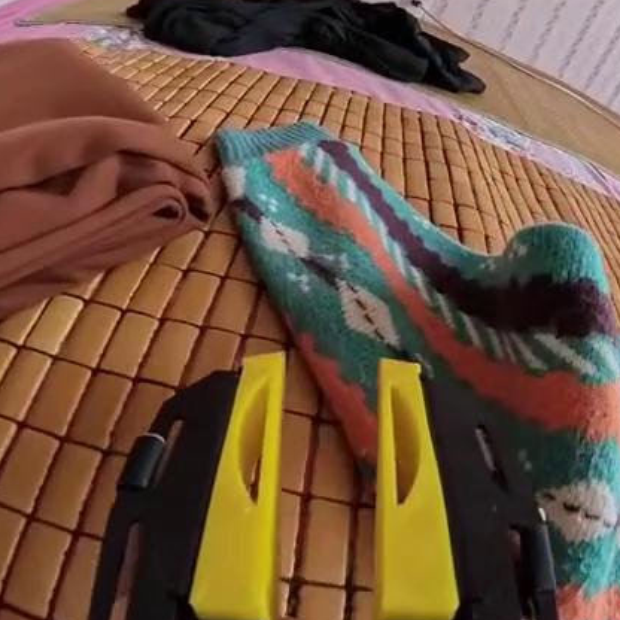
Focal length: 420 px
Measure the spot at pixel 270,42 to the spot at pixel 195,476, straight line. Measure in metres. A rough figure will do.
0.75 metres

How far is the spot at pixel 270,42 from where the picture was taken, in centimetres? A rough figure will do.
64 centimetres

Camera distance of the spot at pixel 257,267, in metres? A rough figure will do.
0.28 metres

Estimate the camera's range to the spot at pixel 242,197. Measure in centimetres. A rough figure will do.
31 centimetres

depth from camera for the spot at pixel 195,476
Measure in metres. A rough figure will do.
0.08 metres

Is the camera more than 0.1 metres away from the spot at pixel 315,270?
yes

